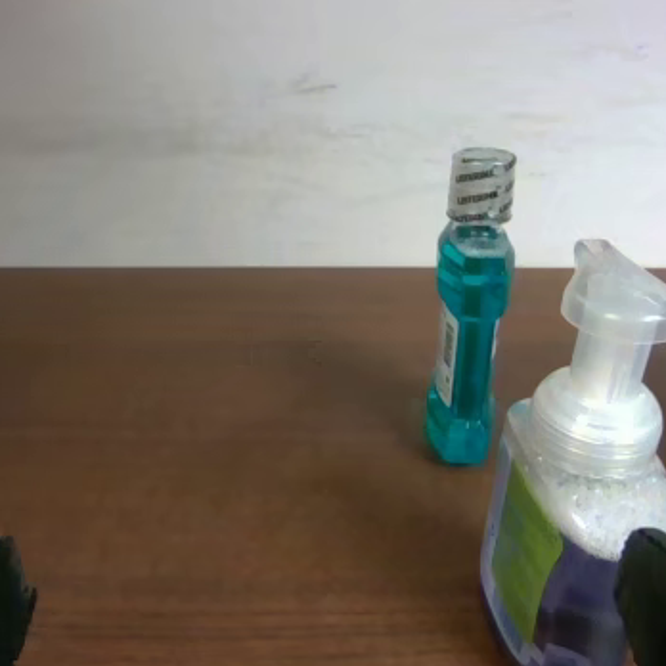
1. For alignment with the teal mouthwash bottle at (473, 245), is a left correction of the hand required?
no
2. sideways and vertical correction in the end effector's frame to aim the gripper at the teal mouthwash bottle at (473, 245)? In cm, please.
7.3 to the right, then 2.1 down
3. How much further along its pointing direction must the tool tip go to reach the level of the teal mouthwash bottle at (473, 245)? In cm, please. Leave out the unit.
23.3
